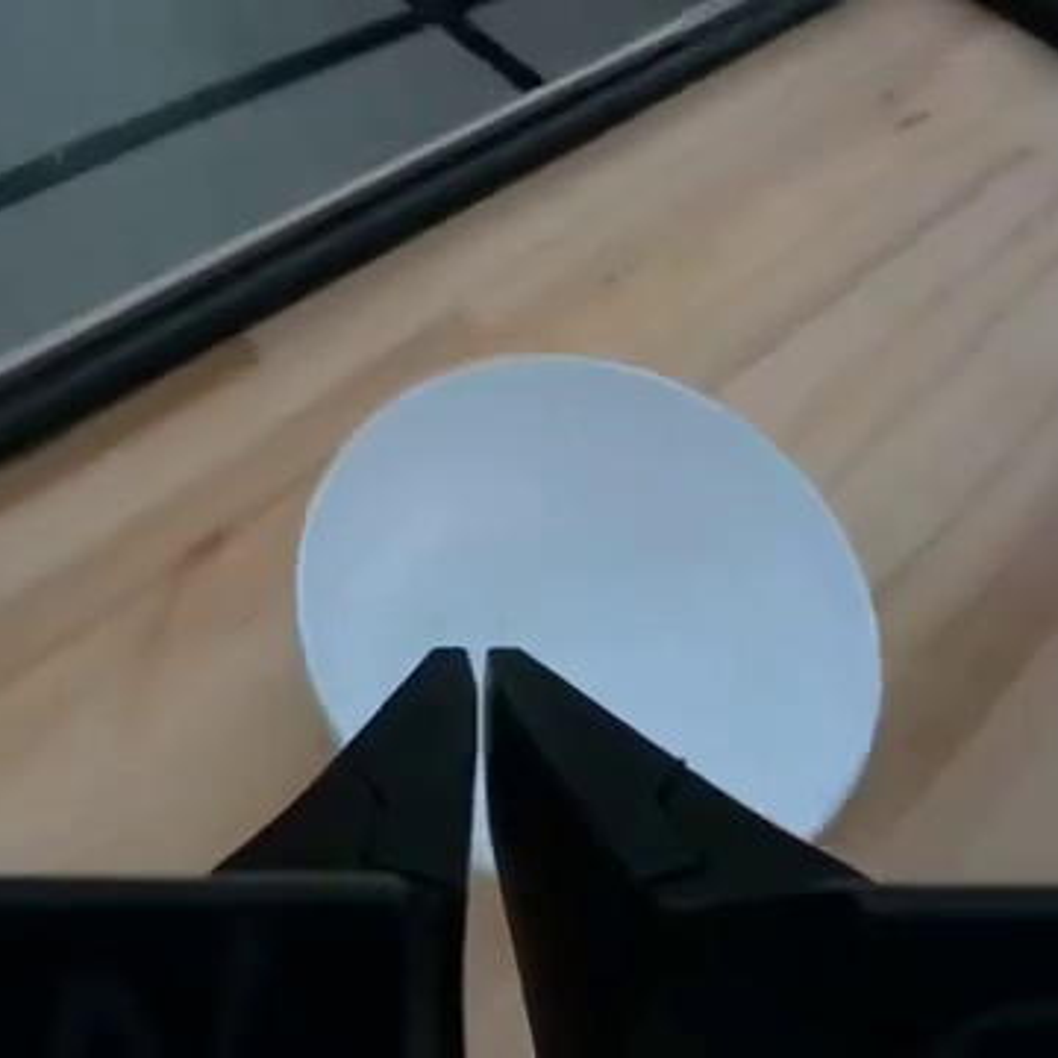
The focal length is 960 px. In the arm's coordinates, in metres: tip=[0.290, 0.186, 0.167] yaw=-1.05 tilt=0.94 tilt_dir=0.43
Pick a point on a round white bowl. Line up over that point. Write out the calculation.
Round white bowl: at (559, 512)
Where the gripper would land: (369, 962)
Error right in the picture ~ 0.056 m
Error up in the picture ~ 0.133 m
Picture right, in the arm's axes = (cos(yaw), sin(yaw)) = (cos(-1.05), sin(-1.05)) = (0.498, -0.867)
Picture up, in the arm's axes = (-sin(yaw), cos(yaw)) = (0.867, 0.498)
Move = error right * picture right + error up * picture up = 0.056 * (0.498, -0.867) + 0.133 * (0.867, 0.498) = (0.143, 0.018) m
Goal = tip + move = (0.290, 0.186) + (0.143, 0.018) = (0.433, 0.204) m
Length of the move = sqrt(0.143**2 + 0.018**2) = 0.144 m
Lined up to begin with (within 0.02 m)? 0.144 >= 0.02, so no
